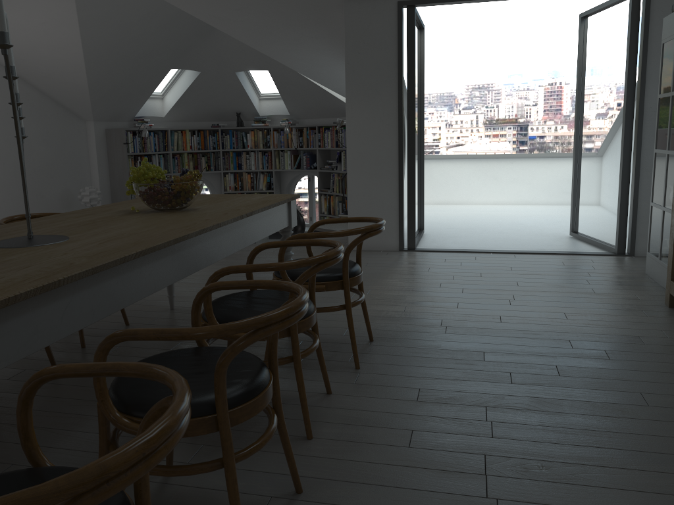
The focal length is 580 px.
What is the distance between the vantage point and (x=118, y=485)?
829 millimetres

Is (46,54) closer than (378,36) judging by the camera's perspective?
No

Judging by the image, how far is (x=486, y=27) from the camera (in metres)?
21.1

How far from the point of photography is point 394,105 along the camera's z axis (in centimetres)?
568

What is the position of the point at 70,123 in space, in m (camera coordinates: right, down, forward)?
(-3.95, -1.66, 8.64)

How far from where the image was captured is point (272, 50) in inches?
260

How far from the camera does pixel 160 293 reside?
4492mm

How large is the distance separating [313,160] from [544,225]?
4.46m

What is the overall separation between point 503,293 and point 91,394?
112 inches

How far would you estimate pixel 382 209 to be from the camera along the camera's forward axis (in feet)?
19.3

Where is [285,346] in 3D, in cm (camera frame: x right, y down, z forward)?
(-29, 63, 330)

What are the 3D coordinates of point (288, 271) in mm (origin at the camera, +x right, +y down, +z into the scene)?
(-248, 186, 2992)

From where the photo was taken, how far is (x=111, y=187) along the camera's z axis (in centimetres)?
940

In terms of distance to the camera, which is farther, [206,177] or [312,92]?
[206,177]

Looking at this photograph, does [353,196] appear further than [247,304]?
Yes

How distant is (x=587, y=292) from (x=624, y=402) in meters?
1.85

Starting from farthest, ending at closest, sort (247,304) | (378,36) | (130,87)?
(130,87)
(378,36)
(247,304)

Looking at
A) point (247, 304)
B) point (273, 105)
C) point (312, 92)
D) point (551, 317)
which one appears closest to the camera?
point (247, 304)

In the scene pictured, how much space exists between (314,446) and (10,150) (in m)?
7.00

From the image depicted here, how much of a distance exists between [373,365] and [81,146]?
747 centimetres

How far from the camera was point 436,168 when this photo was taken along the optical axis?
956 centimetres

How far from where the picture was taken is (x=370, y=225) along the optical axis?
288 centimetres

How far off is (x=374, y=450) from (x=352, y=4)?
4566 mm
